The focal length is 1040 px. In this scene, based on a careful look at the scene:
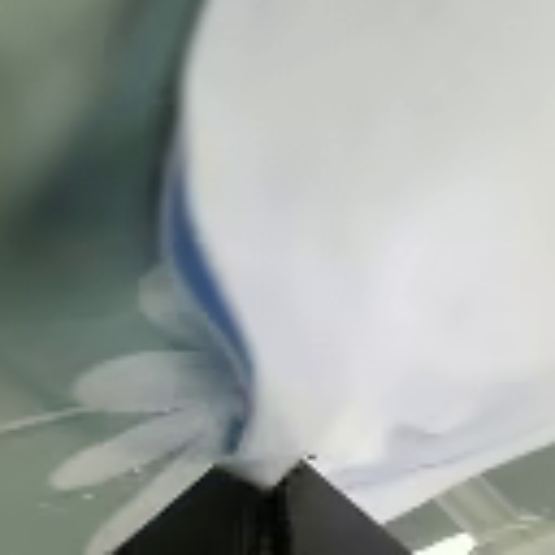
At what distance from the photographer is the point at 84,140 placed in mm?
147

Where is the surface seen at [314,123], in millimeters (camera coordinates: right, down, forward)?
(6, -25, 172)

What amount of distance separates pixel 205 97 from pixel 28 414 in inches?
2.48

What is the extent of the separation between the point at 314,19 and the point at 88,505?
105mm

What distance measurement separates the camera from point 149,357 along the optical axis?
7.33 inches

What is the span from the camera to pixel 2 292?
6.16 inches

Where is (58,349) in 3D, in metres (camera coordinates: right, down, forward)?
(-0.036, 0.012, 0.171)

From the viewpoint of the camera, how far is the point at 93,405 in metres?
0.18

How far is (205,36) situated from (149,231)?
0.111ft

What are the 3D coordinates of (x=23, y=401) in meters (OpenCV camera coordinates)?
(-0.043, 0.021, 0.174)

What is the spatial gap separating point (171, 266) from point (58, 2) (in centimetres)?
5.6

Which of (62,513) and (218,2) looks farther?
(62,513)

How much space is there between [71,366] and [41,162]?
0.04 meters

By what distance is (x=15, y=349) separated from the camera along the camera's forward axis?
0.17 metres

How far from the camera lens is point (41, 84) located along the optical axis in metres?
0.14

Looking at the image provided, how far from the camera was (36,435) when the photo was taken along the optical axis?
0.597 ft

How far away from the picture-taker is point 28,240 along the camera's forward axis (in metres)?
0.15

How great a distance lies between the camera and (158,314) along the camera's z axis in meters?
0.18

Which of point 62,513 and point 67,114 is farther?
point 62,513

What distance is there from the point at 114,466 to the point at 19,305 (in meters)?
0.05
